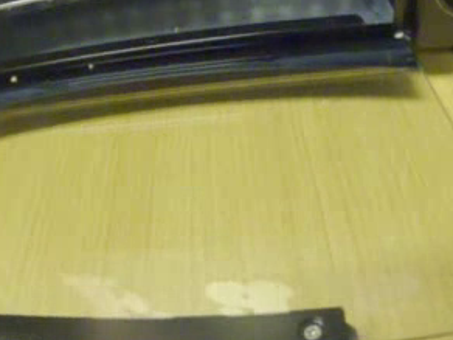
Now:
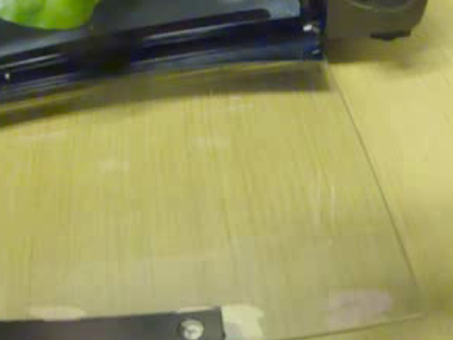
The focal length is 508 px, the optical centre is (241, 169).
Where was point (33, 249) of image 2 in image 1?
[108, 243]
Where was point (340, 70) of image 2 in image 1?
[430, 80]
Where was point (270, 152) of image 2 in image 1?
[365, 156]
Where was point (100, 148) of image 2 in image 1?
[185, 145]
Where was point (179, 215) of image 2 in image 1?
[271, 213]
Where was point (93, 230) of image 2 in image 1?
[177, 226]
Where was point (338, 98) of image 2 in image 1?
[429, 107]
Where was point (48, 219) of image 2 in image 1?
[127, 214]
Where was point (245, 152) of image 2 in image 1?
[340, 155]
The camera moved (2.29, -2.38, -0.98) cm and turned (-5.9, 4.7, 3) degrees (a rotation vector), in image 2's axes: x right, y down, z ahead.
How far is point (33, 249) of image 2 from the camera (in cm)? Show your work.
Same point in image 1: (108, 243)
Lens distortion: too large to triangulate
Estimated depth ≈ 21.6 cm
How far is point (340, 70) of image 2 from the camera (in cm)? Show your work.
Same point in image 1: (430, 80)
Lens distortion: too large to triangulate
Estimated depth ≈ 26.9 cm
